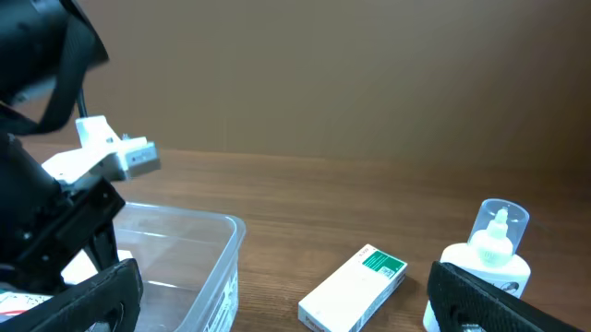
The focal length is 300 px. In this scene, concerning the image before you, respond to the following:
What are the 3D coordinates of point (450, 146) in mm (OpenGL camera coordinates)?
(316, 38, -597)

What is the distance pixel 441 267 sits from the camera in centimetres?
8.9

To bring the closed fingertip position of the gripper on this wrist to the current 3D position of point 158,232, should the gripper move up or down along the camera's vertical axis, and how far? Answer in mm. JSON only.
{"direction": "down", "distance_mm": 34}

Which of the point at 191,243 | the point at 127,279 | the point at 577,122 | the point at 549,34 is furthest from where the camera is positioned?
the point at 577,122

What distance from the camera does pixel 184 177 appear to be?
0.55 meters

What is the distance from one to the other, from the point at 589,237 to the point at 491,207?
0.33 m

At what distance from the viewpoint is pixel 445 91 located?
552 millimetres

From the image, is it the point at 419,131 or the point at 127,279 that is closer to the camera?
the point at 127,279

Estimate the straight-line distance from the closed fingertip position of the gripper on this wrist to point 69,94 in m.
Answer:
0.17

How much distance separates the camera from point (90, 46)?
16.9cm

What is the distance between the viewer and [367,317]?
278 mm

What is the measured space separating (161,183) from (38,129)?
0.38 meters

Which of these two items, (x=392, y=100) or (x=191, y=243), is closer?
(x=191, y=243)

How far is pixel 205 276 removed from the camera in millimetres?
324

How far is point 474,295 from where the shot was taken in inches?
2.89

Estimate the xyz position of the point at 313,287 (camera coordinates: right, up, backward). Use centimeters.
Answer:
(2.3, -13.3, -32.6)

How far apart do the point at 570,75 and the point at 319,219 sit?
19.96 inches

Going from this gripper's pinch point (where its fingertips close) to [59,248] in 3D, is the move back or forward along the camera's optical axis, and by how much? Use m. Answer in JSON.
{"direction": "forward", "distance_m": 0.076}

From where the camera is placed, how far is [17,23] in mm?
146

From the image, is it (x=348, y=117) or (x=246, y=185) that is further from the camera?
(x=348, y=117)

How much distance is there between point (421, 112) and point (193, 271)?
0.48 metres

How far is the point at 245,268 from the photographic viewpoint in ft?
1.14

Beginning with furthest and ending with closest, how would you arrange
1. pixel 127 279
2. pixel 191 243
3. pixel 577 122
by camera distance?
pixel 577 122 > pixel 191 243 > pixel 127 279

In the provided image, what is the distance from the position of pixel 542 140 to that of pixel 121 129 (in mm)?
869

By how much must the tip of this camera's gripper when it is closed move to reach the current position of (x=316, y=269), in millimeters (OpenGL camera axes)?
(28, -88, -255)

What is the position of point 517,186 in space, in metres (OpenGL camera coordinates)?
(0.405, -0.039, -0.534)

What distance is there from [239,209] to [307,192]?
0.388 ft
